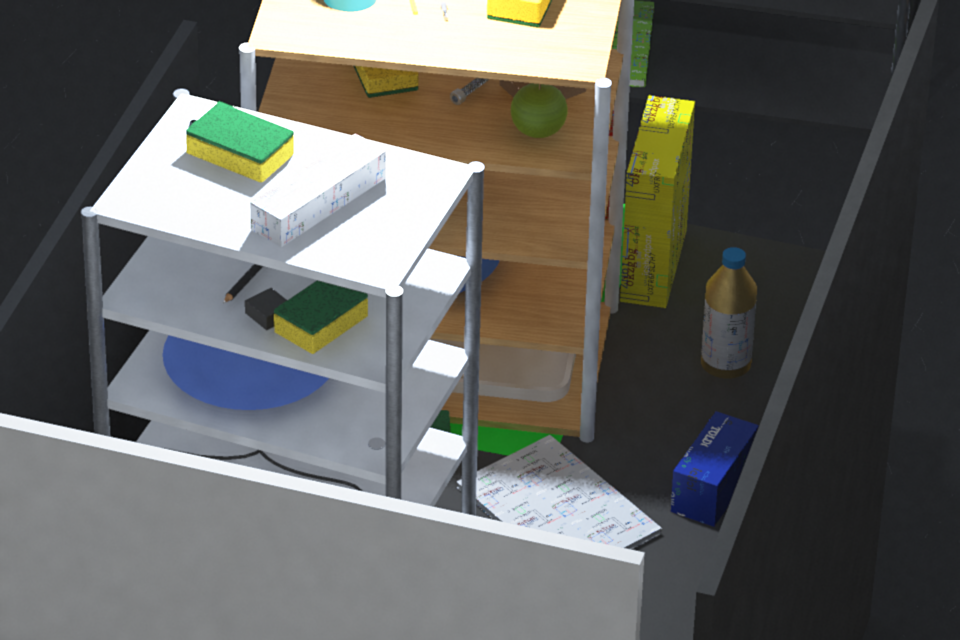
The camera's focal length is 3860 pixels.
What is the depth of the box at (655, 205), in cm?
525.2
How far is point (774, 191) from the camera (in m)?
6.568
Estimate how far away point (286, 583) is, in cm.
433.3
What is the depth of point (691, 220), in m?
6.501
